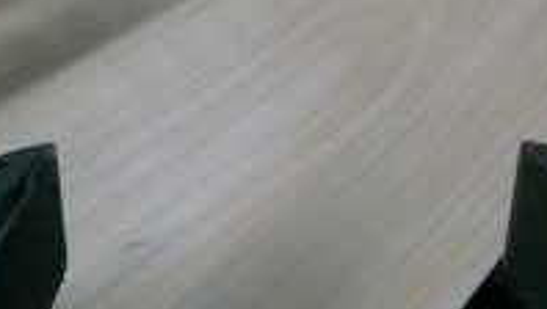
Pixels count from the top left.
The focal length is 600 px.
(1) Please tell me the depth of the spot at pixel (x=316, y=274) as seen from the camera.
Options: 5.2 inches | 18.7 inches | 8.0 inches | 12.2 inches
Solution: 5.2 inches
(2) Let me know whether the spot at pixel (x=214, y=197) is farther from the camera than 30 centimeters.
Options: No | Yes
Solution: No
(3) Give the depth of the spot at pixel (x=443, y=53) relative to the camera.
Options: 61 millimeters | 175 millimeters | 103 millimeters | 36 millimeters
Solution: 175 millimeters
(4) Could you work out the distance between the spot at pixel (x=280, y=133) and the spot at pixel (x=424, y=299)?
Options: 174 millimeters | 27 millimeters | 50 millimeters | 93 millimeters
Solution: 50 millimeters
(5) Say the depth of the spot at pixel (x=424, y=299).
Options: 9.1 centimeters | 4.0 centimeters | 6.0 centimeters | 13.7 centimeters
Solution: 13.7 centimeters
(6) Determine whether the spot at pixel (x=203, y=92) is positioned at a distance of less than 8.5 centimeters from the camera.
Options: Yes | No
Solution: No
